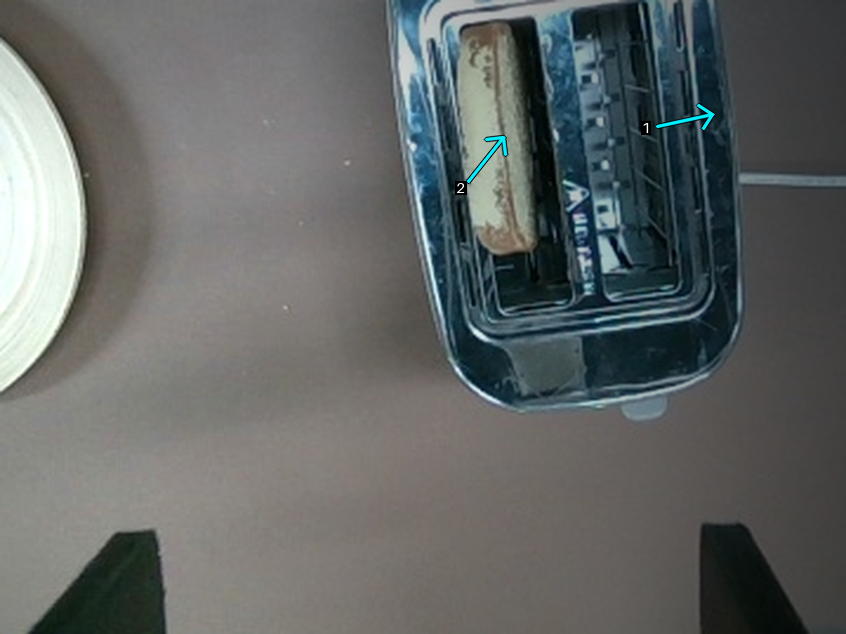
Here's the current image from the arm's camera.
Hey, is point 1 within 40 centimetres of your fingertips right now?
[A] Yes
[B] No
[A]
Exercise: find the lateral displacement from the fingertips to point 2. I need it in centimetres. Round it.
2 centimetres right
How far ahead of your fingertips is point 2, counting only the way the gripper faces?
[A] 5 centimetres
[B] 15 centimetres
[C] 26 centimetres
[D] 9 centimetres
[C]
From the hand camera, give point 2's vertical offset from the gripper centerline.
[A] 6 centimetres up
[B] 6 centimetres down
[A]
